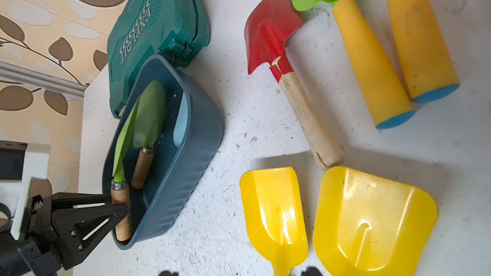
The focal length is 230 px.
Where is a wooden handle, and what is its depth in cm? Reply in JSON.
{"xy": [146, 154], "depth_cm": 35.3}
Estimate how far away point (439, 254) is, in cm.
14.9
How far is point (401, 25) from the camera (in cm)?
15.4
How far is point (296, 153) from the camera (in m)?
0.22
